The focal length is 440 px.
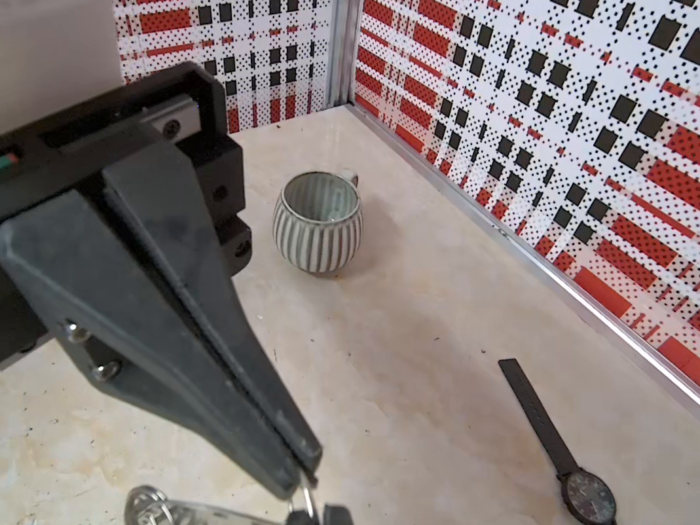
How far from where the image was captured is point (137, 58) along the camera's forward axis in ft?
1.98

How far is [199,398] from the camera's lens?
94 millimetres

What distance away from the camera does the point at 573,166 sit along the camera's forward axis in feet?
1.79

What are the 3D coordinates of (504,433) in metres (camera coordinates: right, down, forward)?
(0.138, 0.146, 0.400)

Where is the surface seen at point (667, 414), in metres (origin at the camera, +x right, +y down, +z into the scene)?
(0.302, 0.139, 0.437)

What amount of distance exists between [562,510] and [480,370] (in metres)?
0.13

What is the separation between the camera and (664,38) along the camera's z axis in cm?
43.6

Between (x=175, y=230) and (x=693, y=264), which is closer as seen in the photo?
(x=175, y=230)

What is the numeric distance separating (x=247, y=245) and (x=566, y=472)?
0.35 m

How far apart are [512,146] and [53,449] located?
1.966 ft

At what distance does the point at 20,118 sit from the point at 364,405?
0.35m

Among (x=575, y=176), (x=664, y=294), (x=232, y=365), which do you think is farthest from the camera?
(x=575, y=176)

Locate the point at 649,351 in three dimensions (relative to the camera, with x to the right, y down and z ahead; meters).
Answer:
(0.331, 0.095, 0.513)

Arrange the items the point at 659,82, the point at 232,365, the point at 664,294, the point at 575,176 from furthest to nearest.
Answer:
the point at 575,176 → the point at 664,294 → the point at 659,82 → the point at 232,365

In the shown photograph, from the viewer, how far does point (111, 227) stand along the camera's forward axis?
10.0 cm

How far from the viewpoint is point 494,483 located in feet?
1.21

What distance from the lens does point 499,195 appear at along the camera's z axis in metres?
0.65

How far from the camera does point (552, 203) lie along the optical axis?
582 millimetres

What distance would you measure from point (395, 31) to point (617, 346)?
0.51 m

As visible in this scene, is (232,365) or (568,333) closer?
(232,365)

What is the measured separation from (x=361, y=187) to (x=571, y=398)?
0.35 m

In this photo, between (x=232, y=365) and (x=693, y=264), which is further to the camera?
(x=693, y=264)

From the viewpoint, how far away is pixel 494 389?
43.0 centimetres
